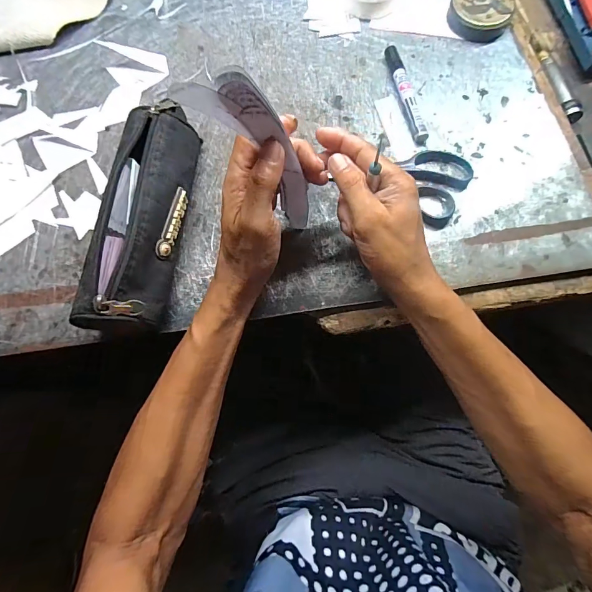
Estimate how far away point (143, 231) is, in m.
0.320
